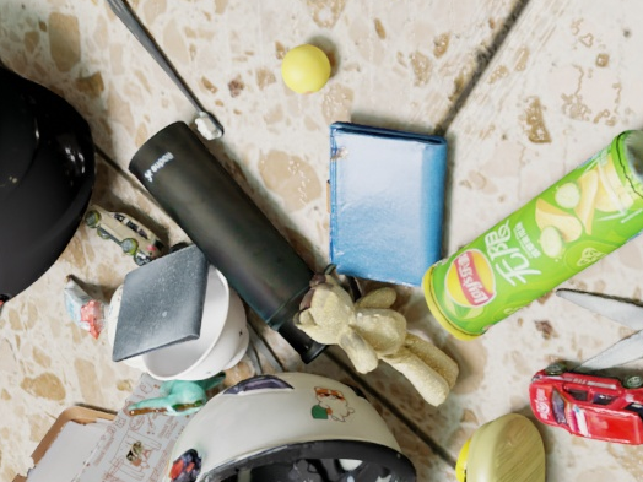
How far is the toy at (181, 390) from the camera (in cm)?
107.7
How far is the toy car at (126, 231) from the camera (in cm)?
111.6
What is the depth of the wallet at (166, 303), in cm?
106.6
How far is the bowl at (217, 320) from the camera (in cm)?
107.2
